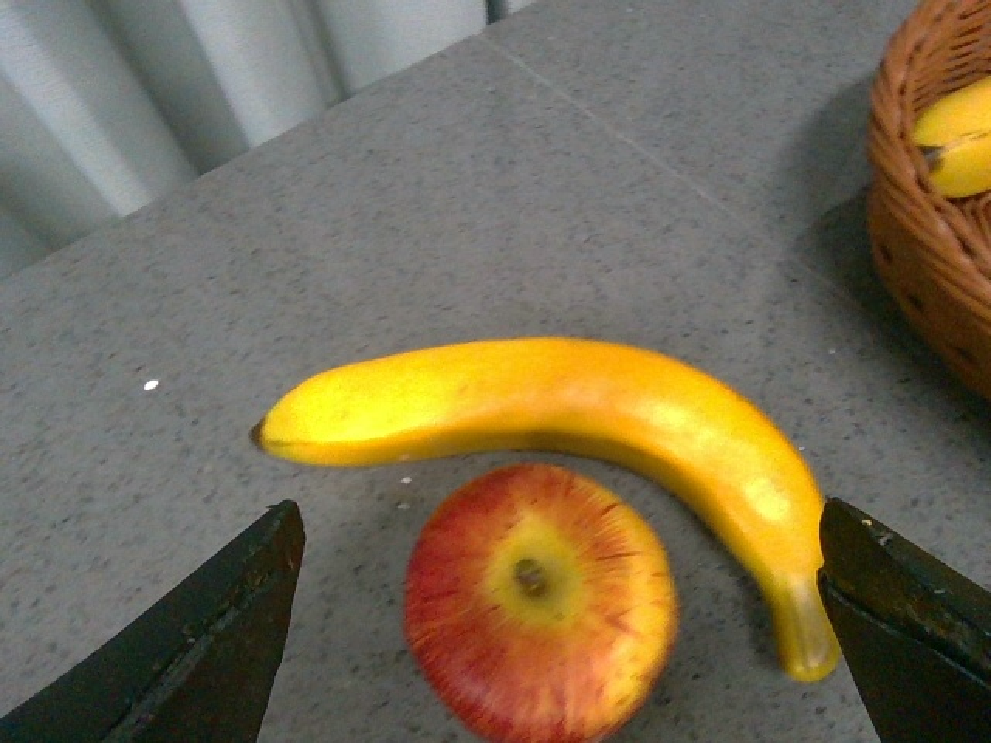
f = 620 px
Question: How far ahead, along the approach direction, is the small banana at pixel [573, 407] from the gripper fingers? Give it in centimetres. A rough figure will do.
Answer: The axial distance from the jaws to the small banana at pixel [573, 407] is 8 cm.

Question: in gripper frame, up/down to the apple at pixel [538, 602]? Give it in centimetres. A rough figure will do.
Answer: The up/down move of the end effector in its own frame that lines it up with the apple at pixel [538, 602] is 4 cm down.

Question: Does reaching the small banana at pixel [573, 407] mean moving the hand left or right?
Answer: To bring the tool in line with the small banana at pixel [573, 407], nudge it right.

